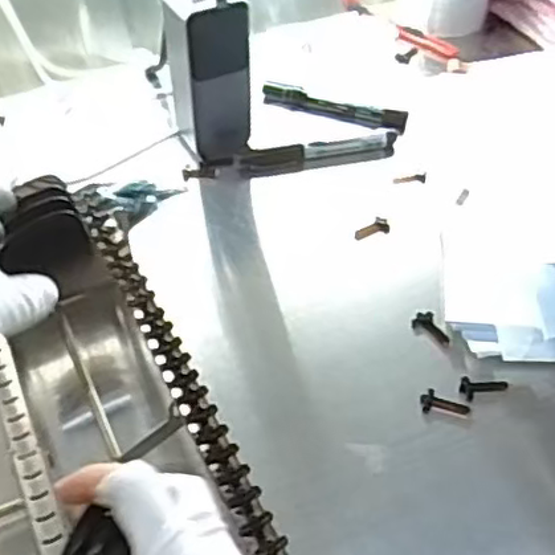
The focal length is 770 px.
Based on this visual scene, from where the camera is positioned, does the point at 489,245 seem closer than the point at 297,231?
Yes

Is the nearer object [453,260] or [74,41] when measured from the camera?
[453,260]

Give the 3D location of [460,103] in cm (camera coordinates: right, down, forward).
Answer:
(16.3, -15.5, 69.5)

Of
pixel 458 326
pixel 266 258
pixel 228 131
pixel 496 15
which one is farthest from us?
pixel 496 15

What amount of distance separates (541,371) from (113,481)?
300mm

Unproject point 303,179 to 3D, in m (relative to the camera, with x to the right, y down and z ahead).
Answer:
(0.023, -0.087, 0.686)

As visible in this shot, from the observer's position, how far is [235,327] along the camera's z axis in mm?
746

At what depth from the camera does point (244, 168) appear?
65.7 centimetres

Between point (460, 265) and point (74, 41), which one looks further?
point (74, 41)

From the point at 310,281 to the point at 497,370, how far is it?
243mm

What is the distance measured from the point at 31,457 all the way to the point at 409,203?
0.368 meters

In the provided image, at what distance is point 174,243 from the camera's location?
761 mm

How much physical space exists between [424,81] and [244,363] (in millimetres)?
317

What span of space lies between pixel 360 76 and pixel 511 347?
1.150ft

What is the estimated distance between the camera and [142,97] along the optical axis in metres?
0.742

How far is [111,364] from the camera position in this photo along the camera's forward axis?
527mm

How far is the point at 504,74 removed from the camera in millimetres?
705

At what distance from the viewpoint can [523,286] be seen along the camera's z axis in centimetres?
56.6

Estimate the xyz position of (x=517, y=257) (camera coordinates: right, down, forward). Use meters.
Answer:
(0.175, -0.015, 0.570)

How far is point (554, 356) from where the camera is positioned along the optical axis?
493mm

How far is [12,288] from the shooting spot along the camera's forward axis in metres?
0.363

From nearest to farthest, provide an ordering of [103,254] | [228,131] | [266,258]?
[103,254] → [228,131] → [266,258]

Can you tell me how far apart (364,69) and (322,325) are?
0.253m
